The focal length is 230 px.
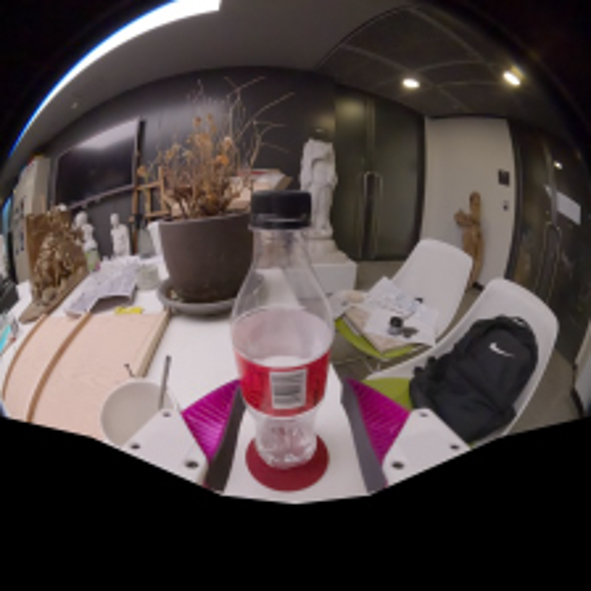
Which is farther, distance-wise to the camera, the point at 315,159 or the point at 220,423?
the point at 315,159

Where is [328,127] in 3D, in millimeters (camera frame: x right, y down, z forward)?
(394, -2078, 2306)

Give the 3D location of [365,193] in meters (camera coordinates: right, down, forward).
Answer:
(0.939, -1.376, 2.858)

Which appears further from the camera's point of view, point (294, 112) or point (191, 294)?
point (294, 112)

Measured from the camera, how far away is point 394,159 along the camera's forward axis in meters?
2.743

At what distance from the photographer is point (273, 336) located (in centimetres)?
9.8

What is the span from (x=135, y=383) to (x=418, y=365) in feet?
2.601

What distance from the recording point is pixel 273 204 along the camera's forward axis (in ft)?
0.292

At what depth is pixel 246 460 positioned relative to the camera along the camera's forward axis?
0.193 metres

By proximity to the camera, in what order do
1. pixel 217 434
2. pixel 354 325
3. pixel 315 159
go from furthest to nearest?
pixel 315 159
pixel 354 325
pixel 217 434

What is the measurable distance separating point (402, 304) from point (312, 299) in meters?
1.056

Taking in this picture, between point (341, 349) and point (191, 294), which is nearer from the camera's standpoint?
point (191, 294)

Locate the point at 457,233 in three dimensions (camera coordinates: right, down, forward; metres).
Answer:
(2.387, -0.902, 2.713)

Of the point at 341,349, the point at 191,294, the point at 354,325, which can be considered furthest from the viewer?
the point at 341,349

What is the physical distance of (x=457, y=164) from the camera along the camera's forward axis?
231.1cm

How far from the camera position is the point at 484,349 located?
0.472m

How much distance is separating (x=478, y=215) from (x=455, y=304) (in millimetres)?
2310

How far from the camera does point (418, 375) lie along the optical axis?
0.592 metres

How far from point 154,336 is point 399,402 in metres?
0.654

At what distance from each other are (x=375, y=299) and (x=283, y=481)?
1025mm

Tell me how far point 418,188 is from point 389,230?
93.5cm

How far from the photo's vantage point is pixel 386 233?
10.631ft

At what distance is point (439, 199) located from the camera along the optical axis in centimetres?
289.4
